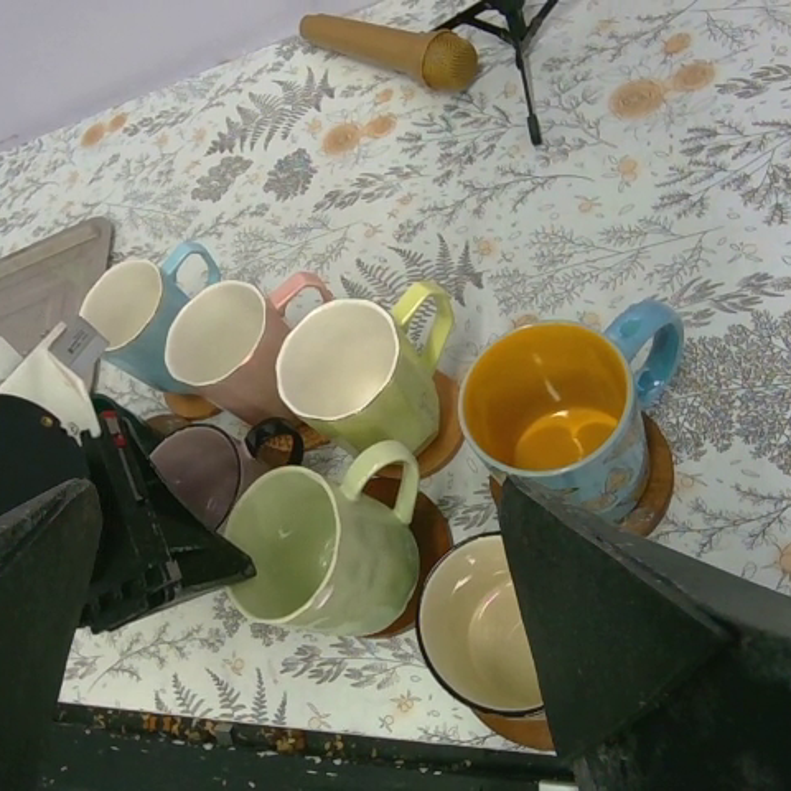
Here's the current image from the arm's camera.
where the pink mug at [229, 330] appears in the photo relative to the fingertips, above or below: above
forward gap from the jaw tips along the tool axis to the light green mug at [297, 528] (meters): 0.141
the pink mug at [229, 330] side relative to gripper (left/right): left
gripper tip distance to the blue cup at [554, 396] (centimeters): 32.7
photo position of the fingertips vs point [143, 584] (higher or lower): higher
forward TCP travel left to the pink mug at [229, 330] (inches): 11.1
